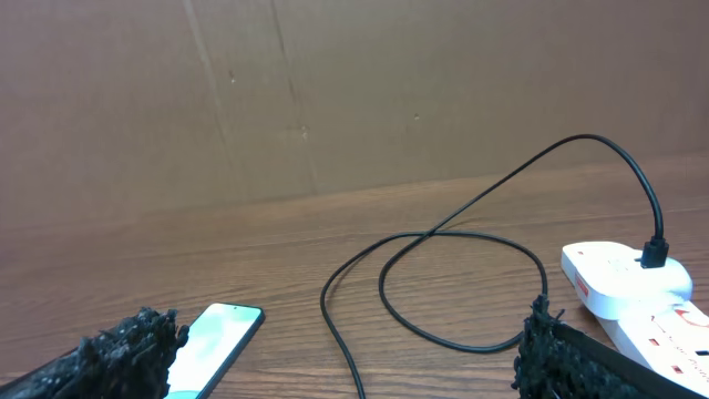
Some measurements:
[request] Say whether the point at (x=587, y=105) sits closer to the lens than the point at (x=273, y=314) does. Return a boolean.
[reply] false
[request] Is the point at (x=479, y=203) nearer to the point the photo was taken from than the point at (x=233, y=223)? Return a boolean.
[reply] true
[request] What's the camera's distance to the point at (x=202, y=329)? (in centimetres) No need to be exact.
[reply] 38
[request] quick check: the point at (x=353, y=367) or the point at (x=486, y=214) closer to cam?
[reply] point at (x=353, y=367)
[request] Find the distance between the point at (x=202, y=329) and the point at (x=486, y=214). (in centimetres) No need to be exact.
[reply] 38
